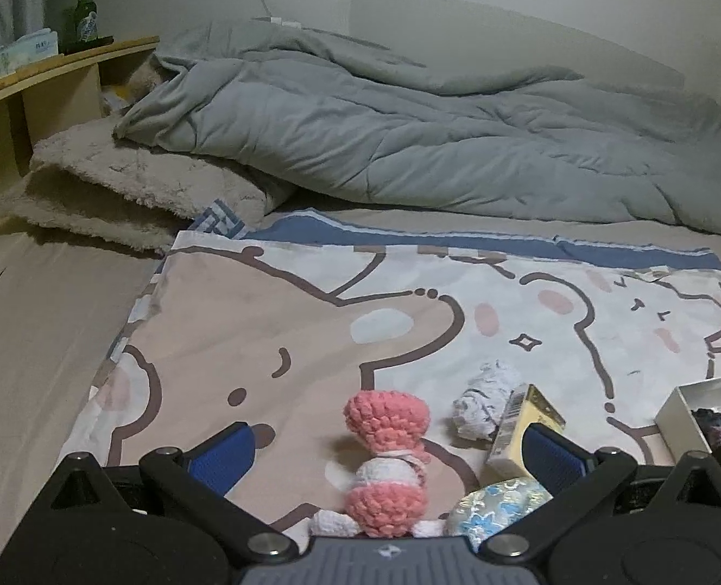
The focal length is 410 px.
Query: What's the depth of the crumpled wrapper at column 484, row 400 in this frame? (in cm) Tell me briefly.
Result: About 30.6 centimetres.
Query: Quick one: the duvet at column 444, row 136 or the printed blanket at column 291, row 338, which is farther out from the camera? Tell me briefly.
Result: It's the duvet.
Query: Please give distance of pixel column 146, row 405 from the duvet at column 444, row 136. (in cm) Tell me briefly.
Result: 63.2 centimetres
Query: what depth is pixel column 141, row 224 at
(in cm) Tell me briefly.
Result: Around 53.9 centimetres.
